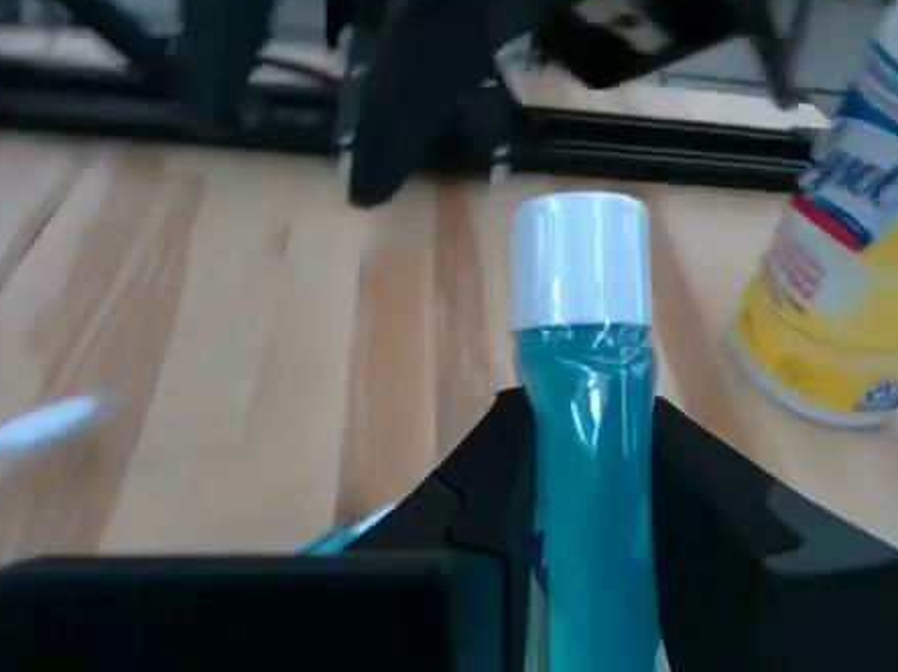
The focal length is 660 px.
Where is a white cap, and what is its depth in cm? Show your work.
Position in the image: (580, 256)
Edges: (511, 262), (649, 258)
Apparent size = √((649 − 511)² + (262 − 258)²) = 138 px
Real size ≈ 2.1 cm
Distance from the camera = focal length × real size / apparent size = 660 × 2.1 / 138 = 10.0 cm
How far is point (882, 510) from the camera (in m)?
0.32
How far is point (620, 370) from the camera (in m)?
0.09
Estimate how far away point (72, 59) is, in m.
0.48
